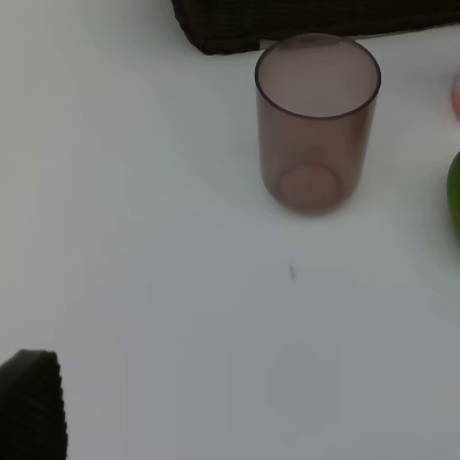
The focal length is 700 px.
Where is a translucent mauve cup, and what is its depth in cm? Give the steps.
Pixel: (318, 81)
Endpoints: (315, 35), (325, 210)
Size in pixels = sqrt((325 - 315)**2 + (210 - 35)**2) = 175 px
Actual size ~ 11.2 cm
Depth = focal length * actual size / size in pixels = 700 * 11.2 / 175 = 44.8 cm
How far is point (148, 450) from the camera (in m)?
0.368
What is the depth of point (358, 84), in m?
0.424
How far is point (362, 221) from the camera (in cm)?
46.2
